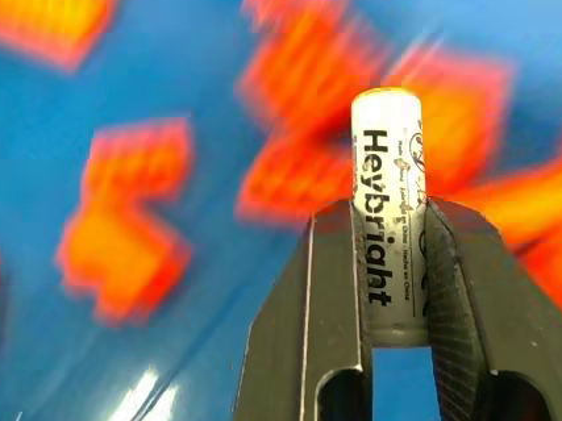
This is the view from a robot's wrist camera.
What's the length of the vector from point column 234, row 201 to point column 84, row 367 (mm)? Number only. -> 69
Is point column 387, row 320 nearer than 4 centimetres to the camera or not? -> no
